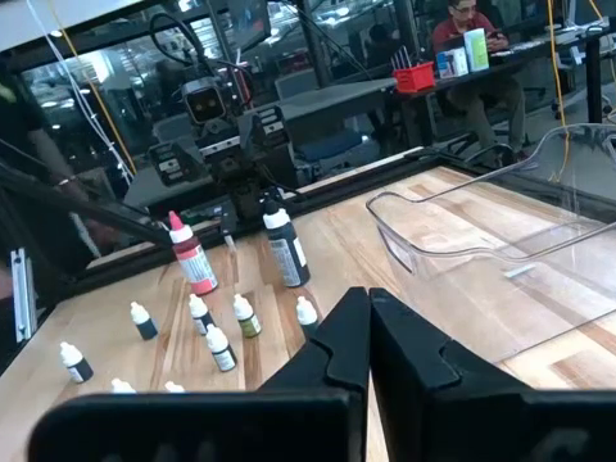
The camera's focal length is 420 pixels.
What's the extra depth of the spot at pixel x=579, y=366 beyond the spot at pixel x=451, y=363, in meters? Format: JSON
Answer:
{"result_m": 0.208}
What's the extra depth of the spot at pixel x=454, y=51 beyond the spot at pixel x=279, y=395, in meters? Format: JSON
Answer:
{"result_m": 2.370}
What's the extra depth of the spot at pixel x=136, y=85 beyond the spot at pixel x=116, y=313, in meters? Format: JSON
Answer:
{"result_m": 1.673}
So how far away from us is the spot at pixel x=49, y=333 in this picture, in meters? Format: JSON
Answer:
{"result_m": 0.578}
